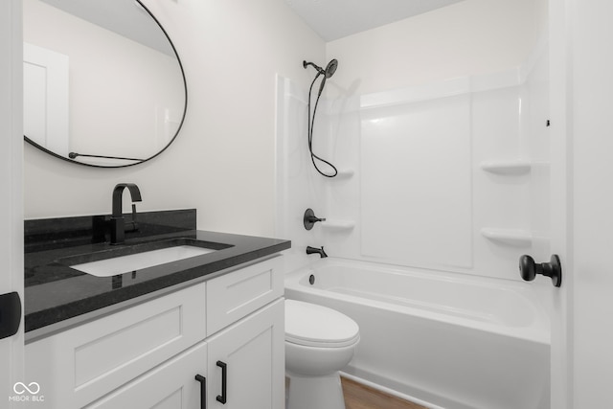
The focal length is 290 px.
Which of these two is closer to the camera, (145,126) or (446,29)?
(145,126)

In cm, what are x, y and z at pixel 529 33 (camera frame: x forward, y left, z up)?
(184, -144, 111)

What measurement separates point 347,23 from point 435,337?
7.48ft

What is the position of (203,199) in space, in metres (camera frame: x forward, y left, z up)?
(1.46, 0.53, 0.02)

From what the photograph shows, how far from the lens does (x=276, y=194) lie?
196 centimetres

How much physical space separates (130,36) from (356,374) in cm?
198

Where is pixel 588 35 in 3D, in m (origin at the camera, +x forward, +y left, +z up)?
(0.51, -0.50, 0.30)

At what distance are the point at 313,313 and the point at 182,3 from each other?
161 cm

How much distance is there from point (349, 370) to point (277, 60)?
6.66 ft

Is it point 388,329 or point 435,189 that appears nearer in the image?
point 388,329

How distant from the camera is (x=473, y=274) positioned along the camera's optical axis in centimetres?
200

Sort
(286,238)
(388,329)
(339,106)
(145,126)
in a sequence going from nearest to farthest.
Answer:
(145,126) → (388,329) → (286,238) → (339,106)

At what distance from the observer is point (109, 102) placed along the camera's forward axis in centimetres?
108

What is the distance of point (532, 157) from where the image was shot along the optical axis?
175 cm

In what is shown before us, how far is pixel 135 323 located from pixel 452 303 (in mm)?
2028

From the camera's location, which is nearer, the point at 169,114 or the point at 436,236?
the point at 169,114

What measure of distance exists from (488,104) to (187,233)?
2.07 metres

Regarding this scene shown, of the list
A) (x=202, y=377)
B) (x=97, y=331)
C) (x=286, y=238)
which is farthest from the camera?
(x=286, y=238)

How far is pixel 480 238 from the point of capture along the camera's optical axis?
1977 millimetres

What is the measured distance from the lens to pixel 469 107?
200 cm

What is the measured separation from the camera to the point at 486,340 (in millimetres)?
1269

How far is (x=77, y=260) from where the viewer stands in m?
0.83

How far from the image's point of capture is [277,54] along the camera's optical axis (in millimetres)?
1972
